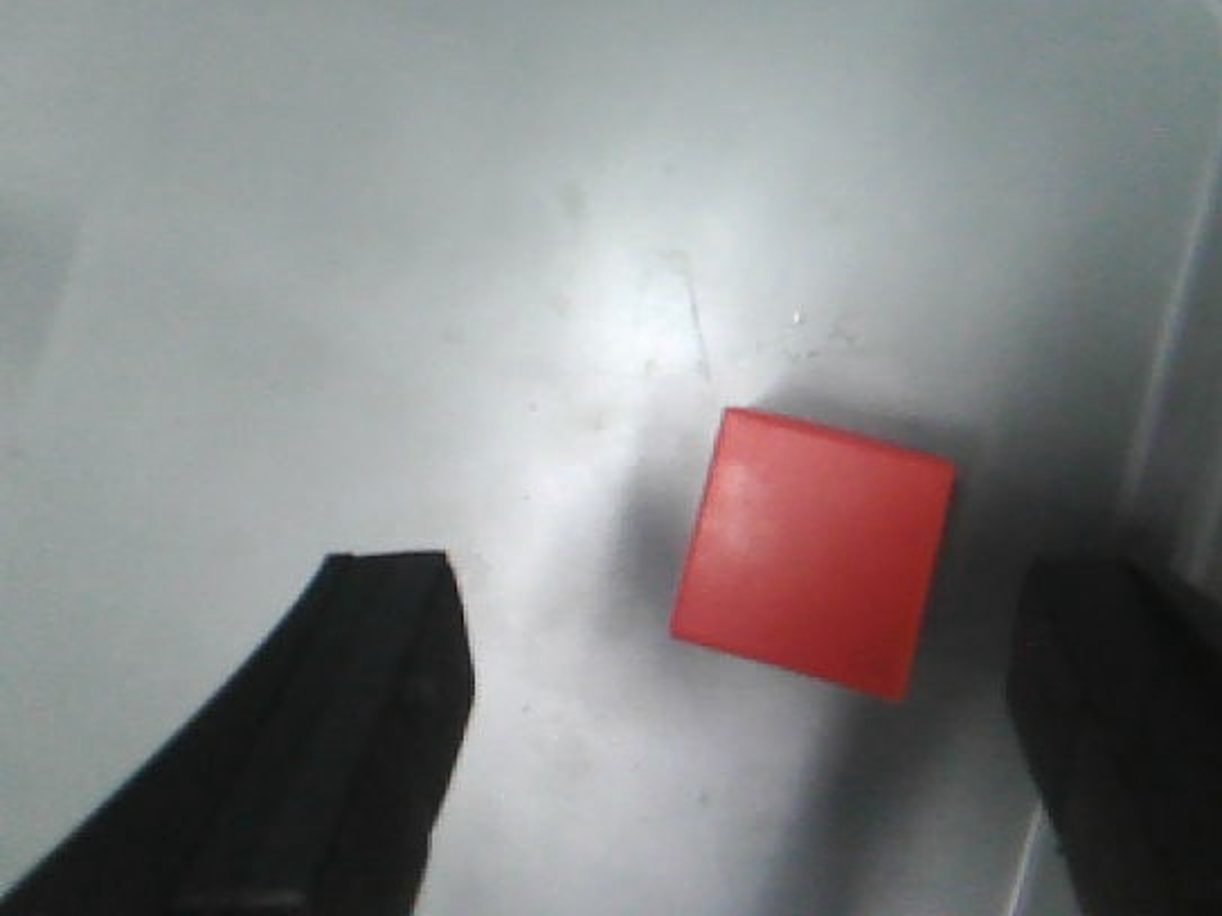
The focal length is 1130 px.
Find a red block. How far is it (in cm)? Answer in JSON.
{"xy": [815, 550], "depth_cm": 16.4}
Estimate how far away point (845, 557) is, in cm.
16.3
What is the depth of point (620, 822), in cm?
19.3
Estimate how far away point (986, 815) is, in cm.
18.3
